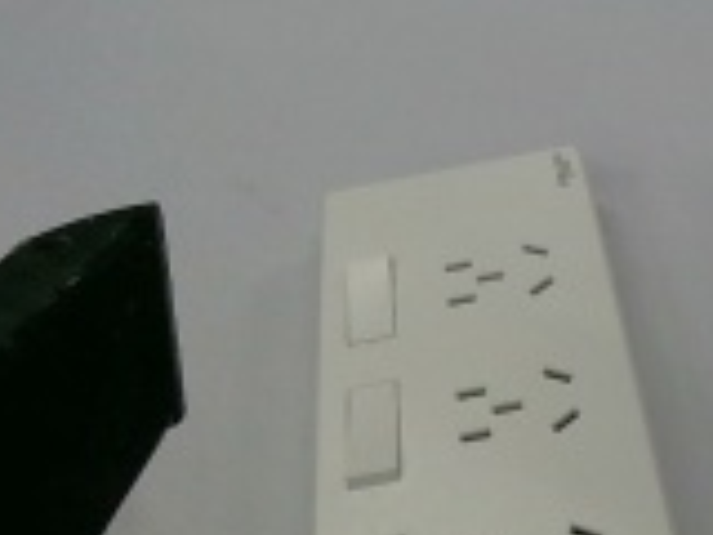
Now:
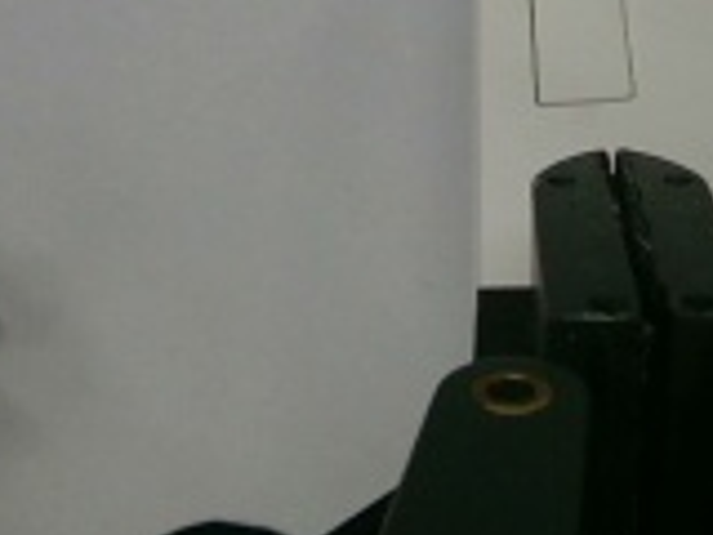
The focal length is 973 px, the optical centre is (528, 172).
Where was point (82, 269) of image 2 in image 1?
hidden
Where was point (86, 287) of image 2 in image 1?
hidden
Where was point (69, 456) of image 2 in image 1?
out of view
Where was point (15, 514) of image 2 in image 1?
out of view
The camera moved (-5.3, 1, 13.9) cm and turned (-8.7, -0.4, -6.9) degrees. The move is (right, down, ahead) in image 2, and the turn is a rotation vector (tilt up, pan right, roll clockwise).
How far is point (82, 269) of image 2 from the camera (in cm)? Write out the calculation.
Same point in image 1: hidden, so can't triangulate
Estimated depth ≈ 15.4 cm
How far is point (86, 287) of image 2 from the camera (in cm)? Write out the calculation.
Same point in image 1: hidden, so can't triangulate
Estimated depth ≈ 15.2 cm
